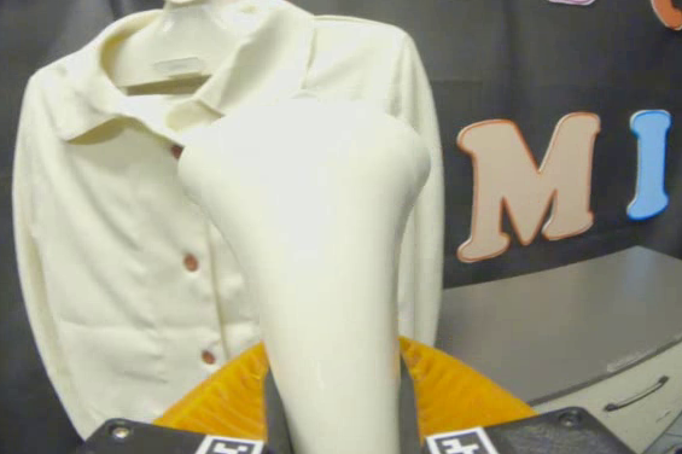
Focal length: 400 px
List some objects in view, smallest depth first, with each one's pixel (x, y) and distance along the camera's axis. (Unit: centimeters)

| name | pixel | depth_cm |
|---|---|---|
| colourful decorative letter | [552, 198] | 74.3 |
| colourful decorative letter | [651, 128] | 74.7 |

